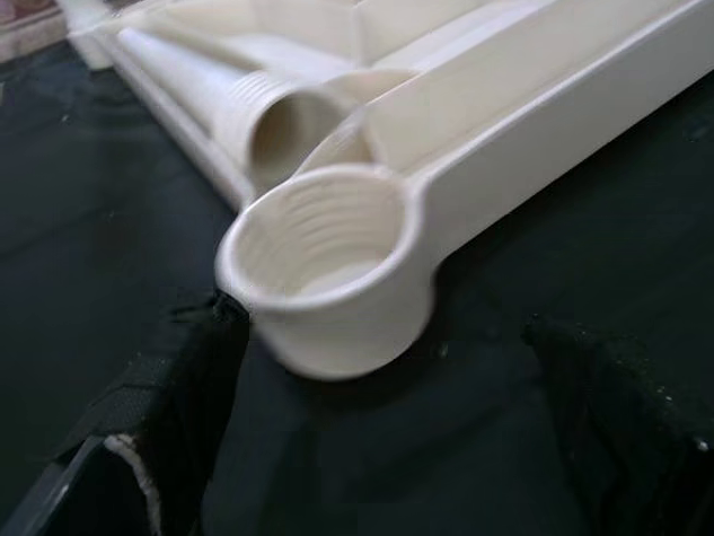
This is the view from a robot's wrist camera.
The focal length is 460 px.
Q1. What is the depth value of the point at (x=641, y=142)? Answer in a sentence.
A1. The photo places the point at (x=641, y=142) at a depth of 6.6 in.

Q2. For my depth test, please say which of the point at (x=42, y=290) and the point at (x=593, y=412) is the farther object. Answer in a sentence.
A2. Between the point at (x=42, y=290) and the point at (x=593, y=412), the greater distance from the camera belongs to the point at (x=42, y=290).

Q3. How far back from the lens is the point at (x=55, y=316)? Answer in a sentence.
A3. Looking through the camera, the point at (x=55, y=316) is about 7.3 in away.

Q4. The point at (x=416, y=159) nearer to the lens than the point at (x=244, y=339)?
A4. no

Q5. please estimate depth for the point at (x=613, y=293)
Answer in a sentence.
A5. Seen from the camera, the point at (x=613, y=293) lies at a depth of 5.0 in.

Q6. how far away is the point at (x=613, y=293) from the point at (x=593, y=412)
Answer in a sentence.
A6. The direct distance between the point at (x=593, y=412) and the point at (x=613, y=293) works out to 2.4 in.

